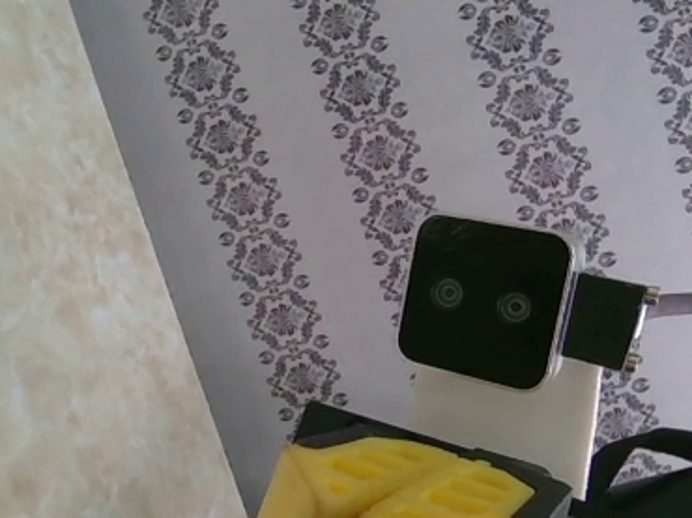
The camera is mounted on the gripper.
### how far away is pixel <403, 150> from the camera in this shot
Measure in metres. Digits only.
0.666

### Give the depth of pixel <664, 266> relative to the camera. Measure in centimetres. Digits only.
64.9

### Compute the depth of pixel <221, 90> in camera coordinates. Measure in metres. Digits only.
0.681

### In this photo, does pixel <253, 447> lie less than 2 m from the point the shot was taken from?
Yep.

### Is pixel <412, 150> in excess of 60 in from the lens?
Nope.

